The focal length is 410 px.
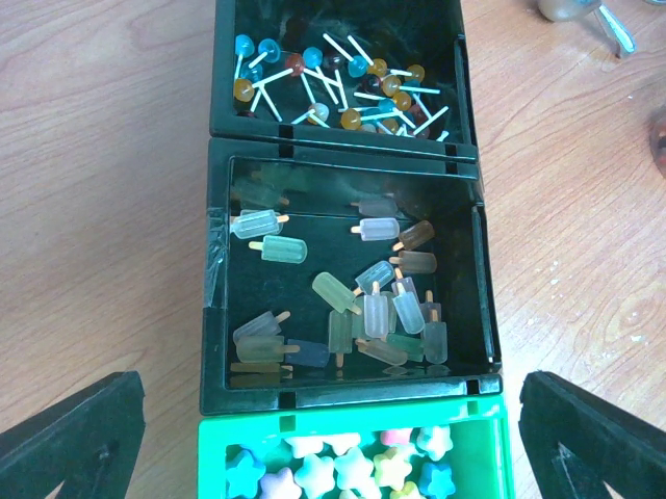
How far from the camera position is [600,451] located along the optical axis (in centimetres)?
6.7

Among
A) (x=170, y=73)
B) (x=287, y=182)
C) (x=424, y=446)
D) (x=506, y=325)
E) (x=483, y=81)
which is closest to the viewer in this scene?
(x=287, y=182)

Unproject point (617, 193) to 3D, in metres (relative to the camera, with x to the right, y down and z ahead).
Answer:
(0.257, -0.052, 0.359)

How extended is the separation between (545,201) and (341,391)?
0.255m

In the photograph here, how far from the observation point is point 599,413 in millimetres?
69

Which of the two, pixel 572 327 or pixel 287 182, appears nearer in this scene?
pixel 287 182

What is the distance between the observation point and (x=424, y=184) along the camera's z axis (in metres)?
0.223

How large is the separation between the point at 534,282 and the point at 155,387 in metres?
0.275

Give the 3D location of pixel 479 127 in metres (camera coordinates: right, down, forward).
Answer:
(0.122, -0.101, 0.329)

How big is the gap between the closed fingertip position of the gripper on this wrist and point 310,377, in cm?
14.8

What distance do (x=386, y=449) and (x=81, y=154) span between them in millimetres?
256

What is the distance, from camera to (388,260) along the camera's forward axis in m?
0.277

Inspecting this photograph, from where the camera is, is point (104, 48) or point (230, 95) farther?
point (104, 48)

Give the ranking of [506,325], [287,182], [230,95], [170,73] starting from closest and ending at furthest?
[230,95] → [287,182] → [170,73] → [506,325]

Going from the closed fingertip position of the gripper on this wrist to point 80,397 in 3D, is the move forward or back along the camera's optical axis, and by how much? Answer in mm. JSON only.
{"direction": "back", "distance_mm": 18}

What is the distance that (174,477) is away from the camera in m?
0.219

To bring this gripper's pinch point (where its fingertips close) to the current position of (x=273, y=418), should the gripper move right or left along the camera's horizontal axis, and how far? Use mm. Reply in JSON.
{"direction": "left", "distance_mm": 23}

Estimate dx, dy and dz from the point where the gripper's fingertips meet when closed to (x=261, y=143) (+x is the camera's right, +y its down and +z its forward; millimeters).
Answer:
(-32, -84, 92)

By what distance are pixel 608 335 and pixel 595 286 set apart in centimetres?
4.0

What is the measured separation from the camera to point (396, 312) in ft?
0.873

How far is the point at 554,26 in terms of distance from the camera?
0.380 meters

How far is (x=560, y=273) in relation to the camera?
321mm

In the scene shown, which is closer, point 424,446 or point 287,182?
point 287,182

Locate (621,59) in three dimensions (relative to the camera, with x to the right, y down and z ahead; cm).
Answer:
(28.9, -18.9, 39.7)

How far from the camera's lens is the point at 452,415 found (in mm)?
187

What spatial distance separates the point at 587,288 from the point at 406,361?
18.0 cm

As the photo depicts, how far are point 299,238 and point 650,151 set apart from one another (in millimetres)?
357
